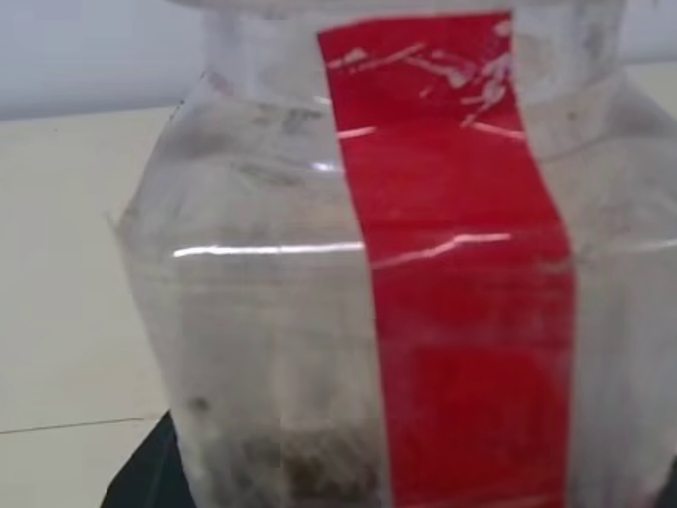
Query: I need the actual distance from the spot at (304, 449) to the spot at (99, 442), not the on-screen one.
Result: 15 cm
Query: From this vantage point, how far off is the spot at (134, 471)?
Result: 7 cm
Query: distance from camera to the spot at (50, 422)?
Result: 21 cm
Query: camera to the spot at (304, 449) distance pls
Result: 7 cm
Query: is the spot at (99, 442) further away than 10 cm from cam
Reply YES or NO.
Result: YES
